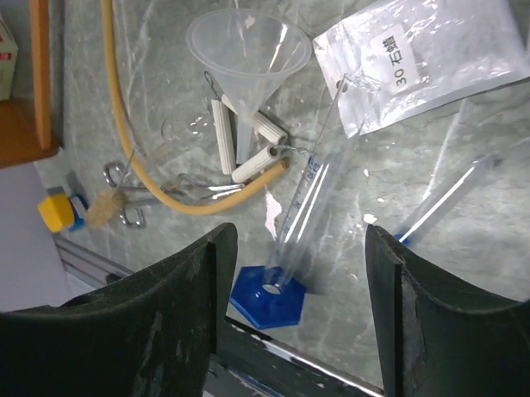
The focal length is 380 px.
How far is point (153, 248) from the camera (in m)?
0.42
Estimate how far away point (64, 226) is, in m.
0.47
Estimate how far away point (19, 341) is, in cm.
4.5
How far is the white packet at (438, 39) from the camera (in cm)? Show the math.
True span ≈ 9.6 cm
Endpoints: (325, 80), (511, 14)
Apparent span = √((511 − 325)² + (80 − 14)²) = 197 px
Depth = focal length × true span ÷ apparent span = 380 × 9.6 ÷ 197 = 18.5 cm
